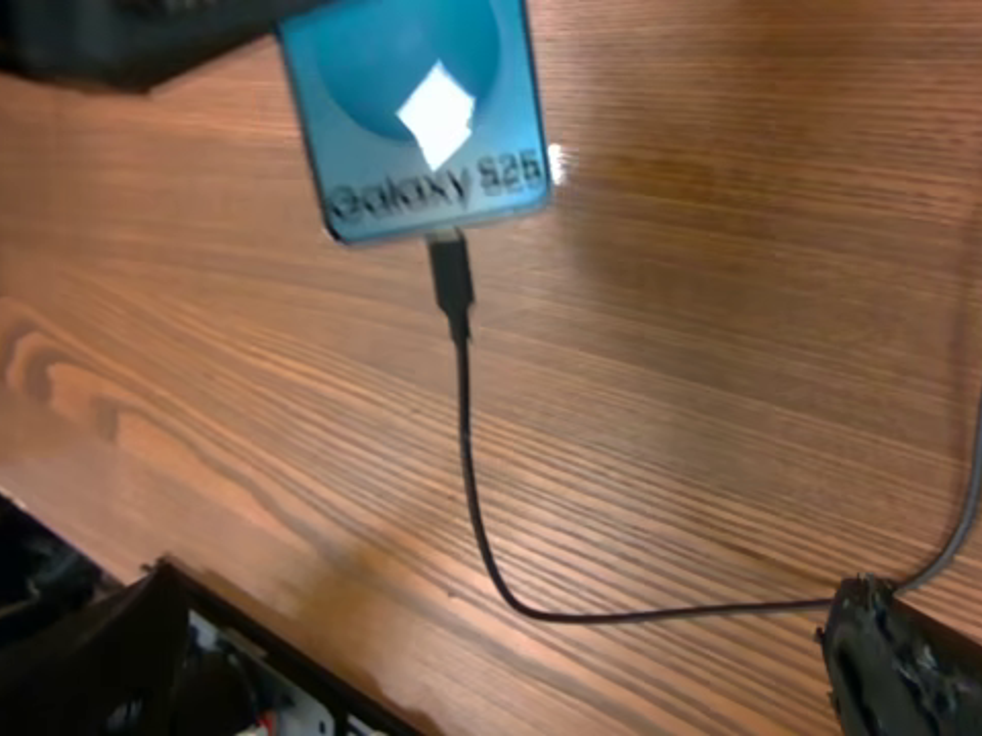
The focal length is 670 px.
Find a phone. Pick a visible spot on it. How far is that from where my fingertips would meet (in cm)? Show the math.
Where the fingertips would meet: at (505, 609), depth ≈ 9.5 cm
Phone: at (412, 70), depth ≈ 17.9 cm
Ahead = object depth - fingertip depth = 17.9 - 9.5 = 8.4 cm
Right of the fingertips ≈ -2.6 cm
Down from the fingertips ≈ -11.5 cm
Distance = √(ahead² + right² + down²) = √(8.4² + (-2.6)² + (-11.5)²) = 14.5 cm
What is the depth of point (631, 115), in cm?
28.6
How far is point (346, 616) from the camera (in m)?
0.441
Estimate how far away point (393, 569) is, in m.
0.409
